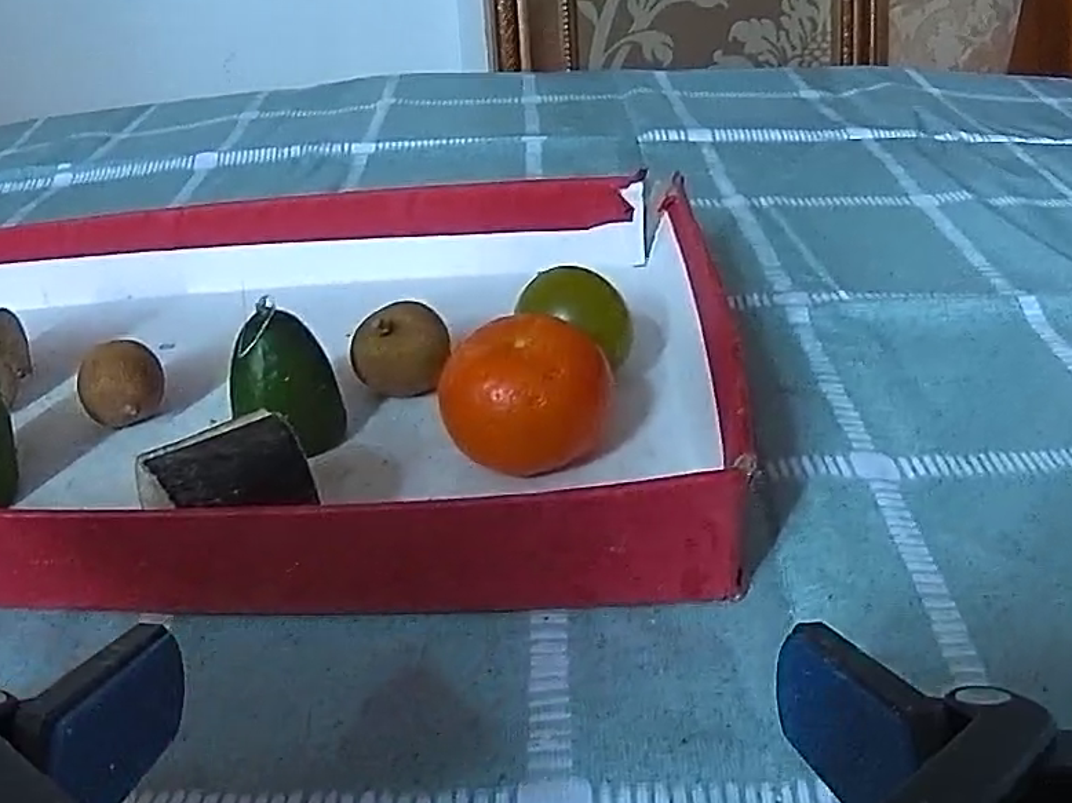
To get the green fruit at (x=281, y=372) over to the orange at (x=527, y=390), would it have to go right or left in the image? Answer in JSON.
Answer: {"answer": "right"}
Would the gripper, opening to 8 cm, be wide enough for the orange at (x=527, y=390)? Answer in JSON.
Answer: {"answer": true}
